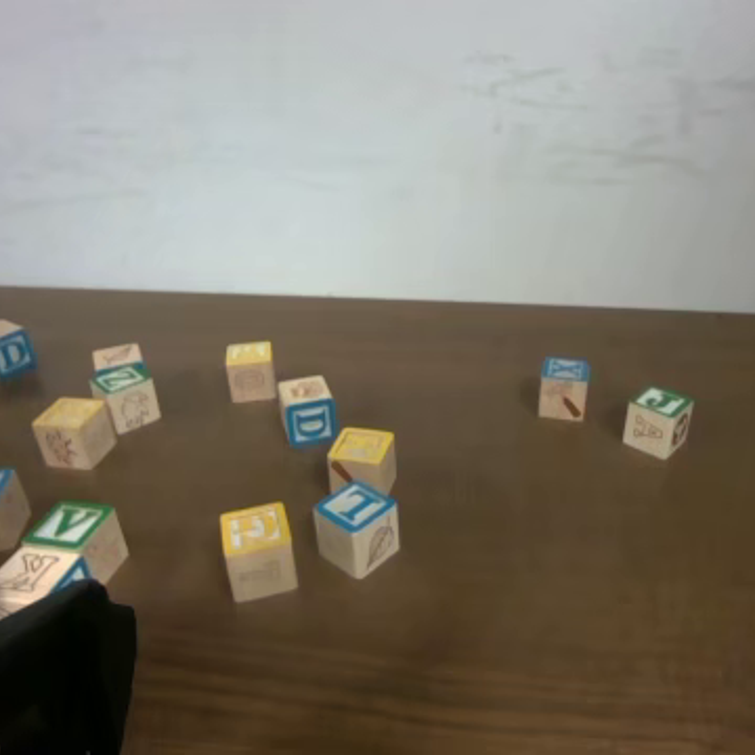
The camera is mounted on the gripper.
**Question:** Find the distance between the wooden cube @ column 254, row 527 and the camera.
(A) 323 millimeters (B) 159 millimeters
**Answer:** (A) 323 millimeters

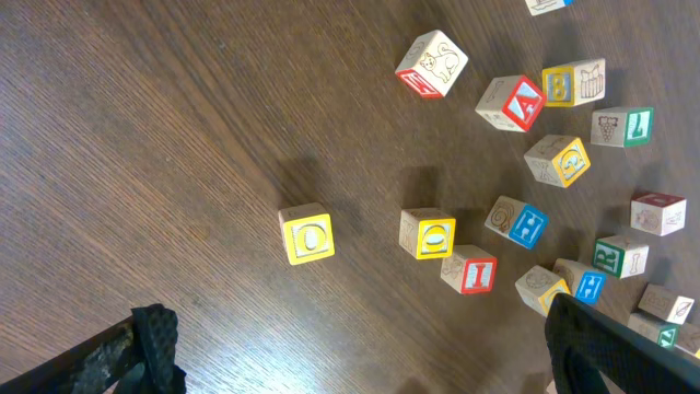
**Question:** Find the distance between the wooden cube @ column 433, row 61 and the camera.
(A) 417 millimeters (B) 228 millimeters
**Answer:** (B) 228 millimeters

